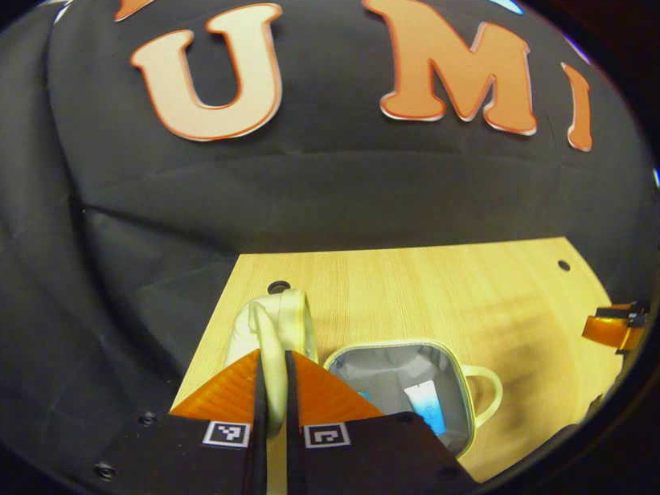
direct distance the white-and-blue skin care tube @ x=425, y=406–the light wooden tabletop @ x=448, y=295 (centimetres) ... 29.6
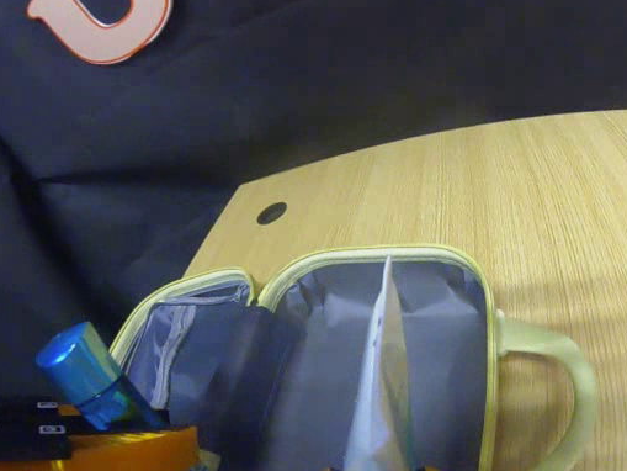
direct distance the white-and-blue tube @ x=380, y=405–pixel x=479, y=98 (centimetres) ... 53.0
